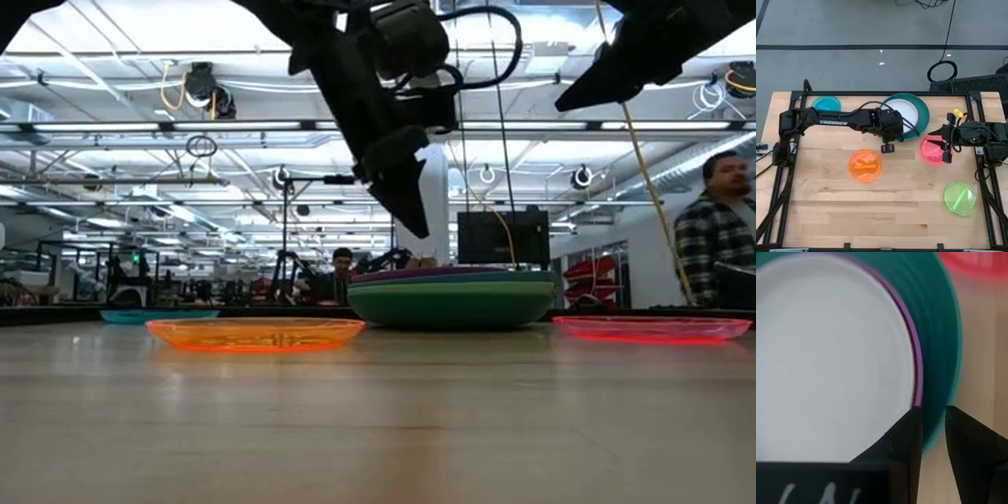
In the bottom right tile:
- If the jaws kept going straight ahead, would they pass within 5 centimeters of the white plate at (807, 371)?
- no
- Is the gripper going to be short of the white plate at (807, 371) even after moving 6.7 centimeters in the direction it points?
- yes
